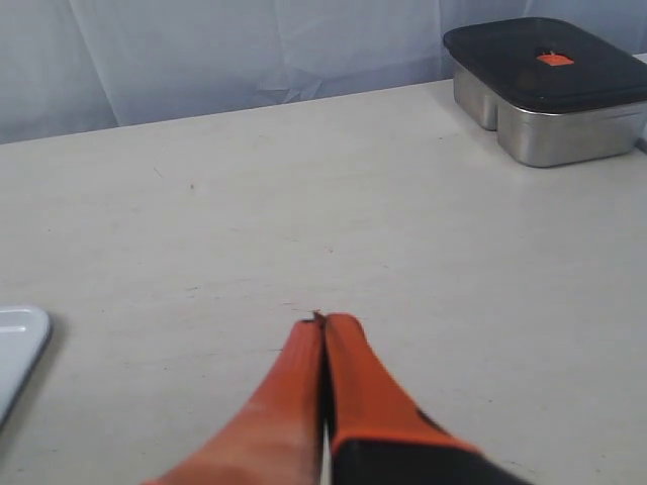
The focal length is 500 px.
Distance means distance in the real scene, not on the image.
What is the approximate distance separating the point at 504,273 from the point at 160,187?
0.35 meters

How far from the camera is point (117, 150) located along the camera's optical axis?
611 mm

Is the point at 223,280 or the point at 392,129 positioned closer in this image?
the point at 223,280

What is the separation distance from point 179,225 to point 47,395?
18.4 cm

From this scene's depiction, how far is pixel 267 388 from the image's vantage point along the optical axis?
85 millimetres

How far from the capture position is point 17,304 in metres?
0.40

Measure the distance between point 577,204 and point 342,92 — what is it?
386 mm

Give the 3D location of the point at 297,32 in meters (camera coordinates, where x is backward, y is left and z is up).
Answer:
(-0.666, 0.033, 0.251)

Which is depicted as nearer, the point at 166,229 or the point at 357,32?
the point at 166,229

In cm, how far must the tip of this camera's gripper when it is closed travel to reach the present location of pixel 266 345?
23.4

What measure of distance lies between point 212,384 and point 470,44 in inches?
18.03

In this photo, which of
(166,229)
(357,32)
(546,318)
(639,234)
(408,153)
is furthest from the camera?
(357,32)

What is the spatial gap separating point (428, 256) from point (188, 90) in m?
0.45

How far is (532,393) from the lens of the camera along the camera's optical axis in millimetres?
297

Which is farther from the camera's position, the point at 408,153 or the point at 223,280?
the point at 408,153

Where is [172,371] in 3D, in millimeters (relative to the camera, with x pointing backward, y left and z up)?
(-335, 100, -100)

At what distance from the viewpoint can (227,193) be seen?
50.8 cm

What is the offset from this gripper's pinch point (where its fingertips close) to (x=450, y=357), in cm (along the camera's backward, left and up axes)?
(-20.2, -8.1, -5.4)

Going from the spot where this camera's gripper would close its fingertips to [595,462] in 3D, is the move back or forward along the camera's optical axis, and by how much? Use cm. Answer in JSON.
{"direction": "forward", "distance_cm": 14.2}

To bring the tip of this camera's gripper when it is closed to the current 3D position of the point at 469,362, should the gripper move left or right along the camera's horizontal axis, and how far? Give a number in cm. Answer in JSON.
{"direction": "right", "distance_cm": 9.2}

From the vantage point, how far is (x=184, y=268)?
1.373 ft

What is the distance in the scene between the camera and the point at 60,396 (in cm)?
32.7

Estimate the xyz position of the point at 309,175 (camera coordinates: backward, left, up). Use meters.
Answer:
(-0.521, 0.013, 0.048)

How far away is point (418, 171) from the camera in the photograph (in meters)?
0.51

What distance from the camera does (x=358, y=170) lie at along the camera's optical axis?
1.703 feet

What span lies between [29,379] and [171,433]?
119 mm

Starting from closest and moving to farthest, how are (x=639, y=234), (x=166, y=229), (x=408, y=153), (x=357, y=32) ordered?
(x=639, y=234) → (x=166, y=229) → (x=408, y=153) → (x=357, y=32)
